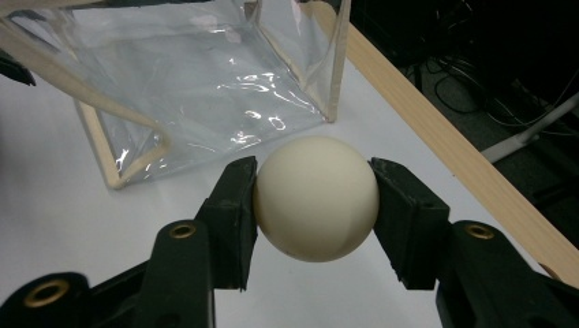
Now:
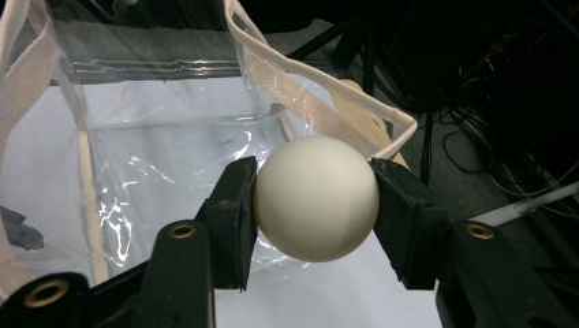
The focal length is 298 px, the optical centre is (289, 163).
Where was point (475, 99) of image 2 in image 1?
[459, 44]
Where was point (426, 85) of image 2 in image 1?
[407, 36]
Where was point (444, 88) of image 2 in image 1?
[425, 36]
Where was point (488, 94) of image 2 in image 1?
[470, 37]
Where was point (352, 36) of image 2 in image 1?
out of view
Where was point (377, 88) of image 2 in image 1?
hidden
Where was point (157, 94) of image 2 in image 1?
[137, 17]
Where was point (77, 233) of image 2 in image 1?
[78, 123]
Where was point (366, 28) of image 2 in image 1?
out of view
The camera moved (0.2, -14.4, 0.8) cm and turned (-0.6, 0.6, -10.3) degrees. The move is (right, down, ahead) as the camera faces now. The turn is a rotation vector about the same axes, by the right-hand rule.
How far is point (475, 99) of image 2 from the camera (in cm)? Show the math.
Same point in image 1: (459, 44)
Lens distortion: small
Corrected for the turn = (459, 44) rotated by (0.6, -0.6, 10.3) degrees = (474, 73)
Disparity in y = 73 - 99 = -26 px
Pixels from centre = 73 - 163 = -90 px
Depth = (focal length × move down - pixels from centre × move ahead) / disparity = (298 × (-14.4) - (-90) × 0.8) / (-26) = (-4291.2 - (-72)) / (-26) = -4219.2 / (-26) = 162.3 cm
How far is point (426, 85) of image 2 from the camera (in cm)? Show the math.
Same point in image 1: (407, 36)
Lens distortion: small
Corrected for the turn = (407, 36) rotated by (0.6, -0.6, 10.3) degrees = (425, 56)
Disparity in y = 56 - 85 = -29 px
Pixels from centre = 56 - 163 = -107 px
Depth = (focal length × move down - pixels from centre × move ahead) / disparity = (298 × (-14.4) - (-107) × 0.8) / (-29) = (-4291.2 - (-85.6)) / (-29) = -4205.6 / (-29) = 145.0 cm
